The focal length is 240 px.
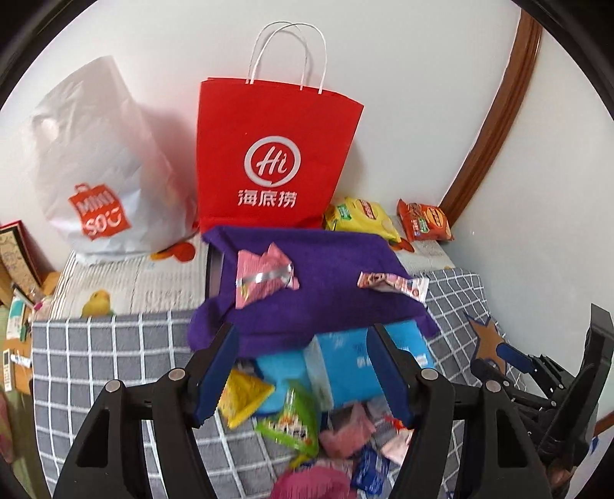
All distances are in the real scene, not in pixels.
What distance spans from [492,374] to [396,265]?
0.968ft

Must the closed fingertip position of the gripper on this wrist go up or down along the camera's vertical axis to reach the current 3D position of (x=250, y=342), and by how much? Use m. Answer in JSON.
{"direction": "down", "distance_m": 0.051}

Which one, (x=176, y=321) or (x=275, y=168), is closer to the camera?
(x=176, y=321)

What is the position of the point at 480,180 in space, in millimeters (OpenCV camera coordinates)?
(528, -257, 521)

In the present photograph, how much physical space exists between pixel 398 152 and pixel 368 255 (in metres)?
0.268

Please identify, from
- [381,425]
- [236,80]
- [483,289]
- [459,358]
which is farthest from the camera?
[483,289]

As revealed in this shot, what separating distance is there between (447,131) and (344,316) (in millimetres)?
529

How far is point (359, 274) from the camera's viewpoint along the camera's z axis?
0.422 meters

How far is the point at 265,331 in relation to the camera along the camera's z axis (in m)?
0.301

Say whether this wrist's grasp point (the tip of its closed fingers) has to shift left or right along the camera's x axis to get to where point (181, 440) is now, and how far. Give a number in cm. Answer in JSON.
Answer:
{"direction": "left", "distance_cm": 3.2}

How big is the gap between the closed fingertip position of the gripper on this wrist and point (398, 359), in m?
0.061

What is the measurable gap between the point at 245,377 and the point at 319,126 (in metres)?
0.335

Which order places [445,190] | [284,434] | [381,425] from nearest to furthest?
1. [284,434]
2. [381,425]
3. [445,190]

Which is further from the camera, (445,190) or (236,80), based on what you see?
(445,190)

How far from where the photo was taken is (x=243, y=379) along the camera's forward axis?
0.222 m

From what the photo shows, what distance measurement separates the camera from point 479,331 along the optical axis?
39.2cm

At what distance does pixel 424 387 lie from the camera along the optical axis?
0.067 m

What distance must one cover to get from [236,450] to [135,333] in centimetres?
19.1

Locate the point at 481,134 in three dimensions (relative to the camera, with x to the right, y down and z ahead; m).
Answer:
(0.510, -0.379, 0.449)

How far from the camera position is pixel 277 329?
310 millimetres

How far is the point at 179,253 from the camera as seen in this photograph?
366 millimetres

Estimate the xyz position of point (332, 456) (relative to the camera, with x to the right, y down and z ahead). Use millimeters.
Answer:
(33, 211, 200)

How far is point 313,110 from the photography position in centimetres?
27.3

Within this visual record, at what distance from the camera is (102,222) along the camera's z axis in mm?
248

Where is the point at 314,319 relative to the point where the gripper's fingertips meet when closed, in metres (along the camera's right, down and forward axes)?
(0.018, 0.041, 0.204)

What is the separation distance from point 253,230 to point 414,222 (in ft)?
1.350

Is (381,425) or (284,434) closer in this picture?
(284,434)
